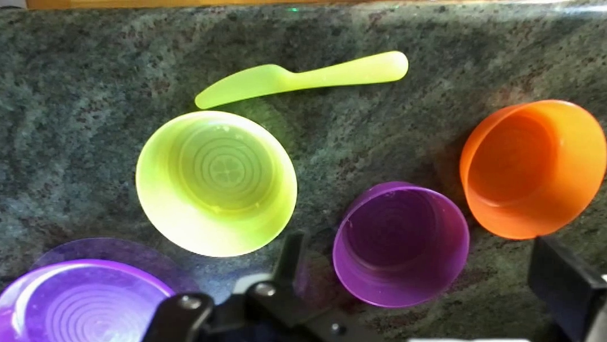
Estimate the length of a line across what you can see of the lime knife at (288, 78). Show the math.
True span ≈ 16.6 cm
Opposite edges: (202, 91), (407, 61)
Apparent span = √((407 - 202)² + (91 - 61)²) = 207 px
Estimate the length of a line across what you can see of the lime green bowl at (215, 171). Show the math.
True span ≈ 12.2 cm
Opposite edges: (136, 183), (296, 183)
Apparent span = 296 - 136 = 160 px
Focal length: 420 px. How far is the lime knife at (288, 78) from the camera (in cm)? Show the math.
Depth = focal length · true span / apparent span = 420 · 16.6 / 207 = 33.7 cm
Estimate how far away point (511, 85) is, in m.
0.356
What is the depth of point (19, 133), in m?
0.336
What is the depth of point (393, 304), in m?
0.382
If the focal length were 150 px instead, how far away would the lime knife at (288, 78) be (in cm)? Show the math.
Depth = focal length · true span / apparent span = 150 · 16.6 / 207 = 12.0 cm
